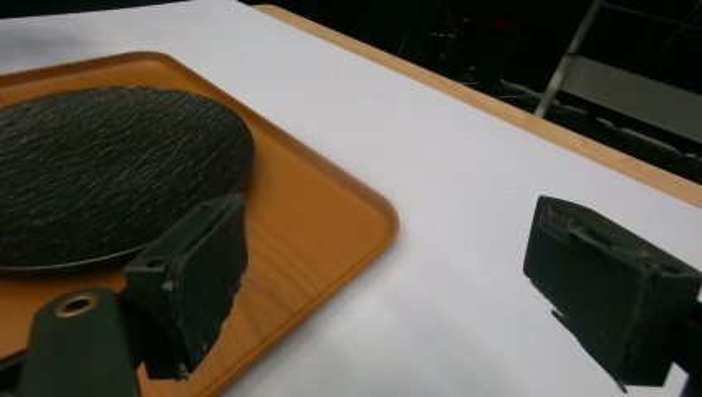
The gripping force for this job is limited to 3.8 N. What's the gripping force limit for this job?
3.8 N
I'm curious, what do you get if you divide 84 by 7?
12
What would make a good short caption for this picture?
Robot gripper beside a tray on a table
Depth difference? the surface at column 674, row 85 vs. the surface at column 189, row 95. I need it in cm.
Looks like 105.3 cm.
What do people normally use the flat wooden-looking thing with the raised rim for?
It is a tray, normally used for carrying or serving food and dishes.
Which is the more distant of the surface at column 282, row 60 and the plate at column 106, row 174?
It would be the surface at column 282, row 60.
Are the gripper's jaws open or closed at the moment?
The gripper is open, with a wide gap between its two jaws.
